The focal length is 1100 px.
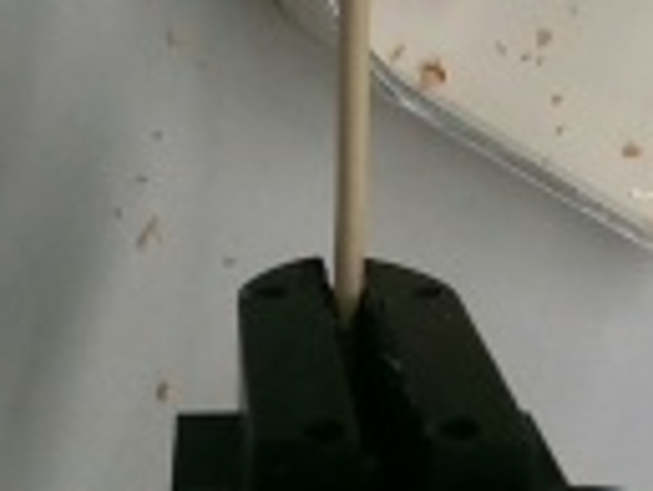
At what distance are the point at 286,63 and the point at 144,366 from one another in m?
0.042

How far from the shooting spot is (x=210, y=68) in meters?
0.132

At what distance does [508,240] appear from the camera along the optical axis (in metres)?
0.186

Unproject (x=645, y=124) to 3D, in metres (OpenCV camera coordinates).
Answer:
(0.056, -0.022, 0.202)

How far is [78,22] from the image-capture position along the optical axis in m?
0.118

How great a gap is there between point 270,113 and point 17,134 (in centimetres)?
3.7

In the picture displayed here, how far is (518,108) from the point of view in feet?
0.570

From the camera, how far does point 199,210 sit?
0.136 meters

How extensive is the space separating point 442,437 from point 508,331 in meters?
0.124

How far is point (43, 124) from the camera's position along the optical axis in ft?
0.385

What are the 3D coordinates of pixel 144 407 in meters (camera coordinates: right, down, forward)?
(-0.023, 0.020, 0.136)

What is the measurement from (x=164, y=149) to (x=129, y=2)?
1.8 cm

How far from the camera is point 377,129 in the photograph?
0.513 feet

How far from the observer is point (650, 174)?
208 millimetres

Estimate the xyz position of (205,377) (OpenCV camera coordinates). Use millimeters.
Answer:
(-16, 17, 142)

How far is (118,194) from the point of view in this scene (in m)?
0.127
